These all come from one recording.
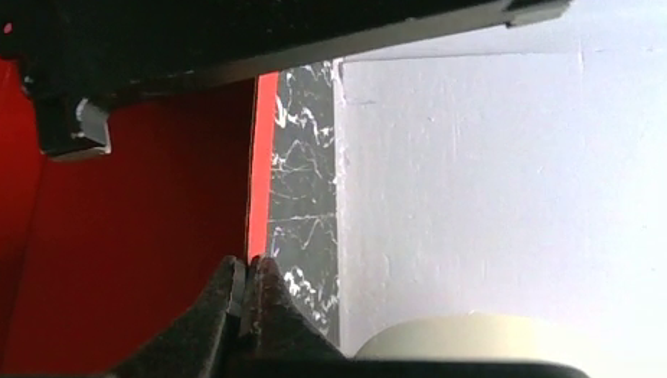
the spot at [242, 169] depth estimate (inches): 5.6
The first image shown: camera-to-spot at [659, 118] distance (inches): 23.0
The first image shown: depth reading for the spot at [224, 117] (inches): 5.7
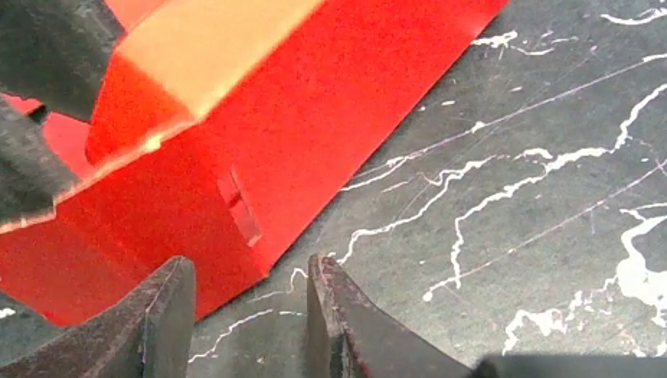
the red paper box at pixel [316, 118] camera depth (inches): 5.8
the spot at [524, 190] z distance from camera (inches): 7.7
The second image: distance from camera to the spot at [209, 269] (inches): 6.2
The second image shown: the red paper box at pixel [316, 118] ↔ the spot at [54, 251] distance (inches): 2.6
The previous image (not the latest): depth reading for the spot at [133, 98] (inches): 3.8
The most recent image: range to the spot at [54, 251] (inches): 5.0
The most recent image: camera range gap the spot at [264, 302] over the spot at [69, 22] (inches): 1.6
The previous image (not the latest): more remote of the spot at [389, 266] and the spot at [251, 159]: spot at [389, 266]
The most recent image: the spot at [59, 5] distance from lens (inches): 5.5
